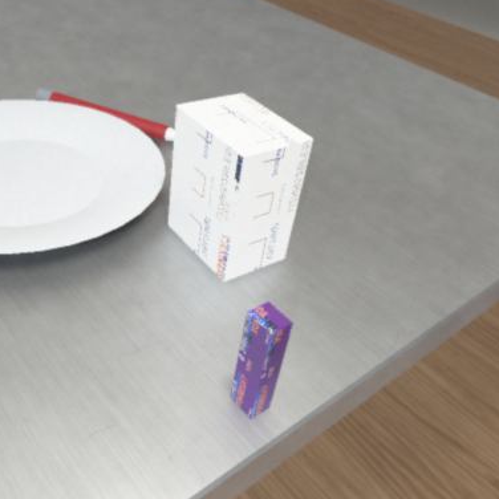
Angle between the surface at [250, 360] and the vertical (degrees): 0
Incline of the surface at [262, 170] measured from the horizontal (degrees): 90
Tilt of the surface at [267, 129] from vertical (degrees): 90
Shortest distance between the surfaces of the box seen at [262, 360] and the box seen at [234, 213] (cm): 8
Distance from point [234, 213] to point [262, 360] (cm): 10
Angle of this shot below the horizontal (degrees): 37
